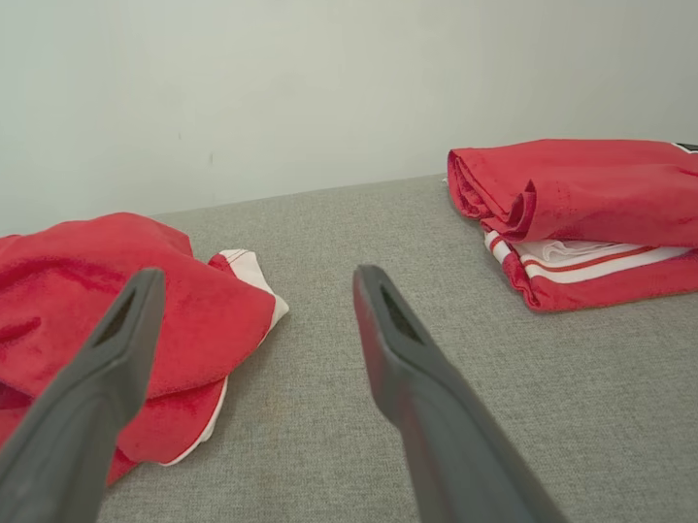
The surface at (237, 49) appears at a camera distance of 53.1 cm.
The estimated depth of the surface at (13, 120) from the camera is 54.2 cm.
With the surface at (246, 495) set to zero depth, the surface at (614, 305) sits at 8.5 cm.
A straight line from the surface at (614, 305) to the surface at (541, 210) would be 6.6 cm long.
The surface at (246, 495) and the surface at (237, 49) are 48.9 cm apart.
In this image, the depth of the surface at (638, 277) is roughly 28.0 cm.
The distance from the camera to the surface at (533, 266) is 28.3 cm.
